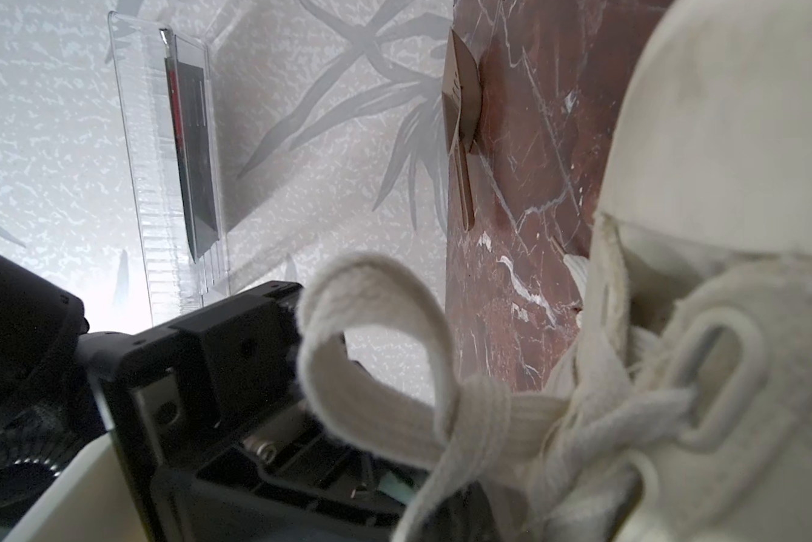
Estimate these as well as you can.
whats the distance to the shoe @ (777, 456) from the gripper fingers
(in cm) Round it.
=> 7 centimeters
